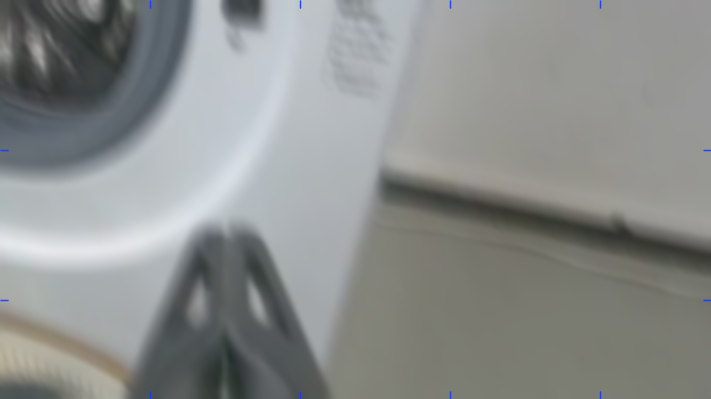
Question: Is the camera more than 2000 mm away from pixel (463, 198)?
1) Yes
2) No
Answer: 2

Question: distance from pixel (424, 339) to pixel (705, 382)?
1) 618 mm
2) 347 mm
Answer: 2

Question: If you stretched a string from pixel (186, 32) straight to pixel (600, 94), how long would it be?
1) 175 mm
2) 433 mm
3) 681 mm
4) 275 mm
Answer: 3

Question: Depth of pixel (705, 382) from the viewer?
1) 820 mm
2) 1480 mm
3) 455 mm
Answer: 1

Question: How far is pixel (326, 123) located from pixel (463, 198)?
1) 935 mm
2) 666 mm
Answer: 2

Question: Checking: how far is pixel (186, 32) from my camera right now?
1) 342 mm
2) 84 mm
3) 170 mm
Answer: 1

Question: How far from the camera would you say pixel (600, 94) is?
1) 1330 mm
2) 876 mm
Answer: 2

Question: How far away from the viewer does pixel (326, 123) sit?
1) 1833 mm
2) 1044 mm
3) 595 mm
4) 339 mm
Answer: 4

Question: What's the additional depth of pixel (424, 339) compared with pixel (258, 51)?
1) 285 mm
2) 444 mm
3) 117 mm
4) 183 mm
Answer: 2

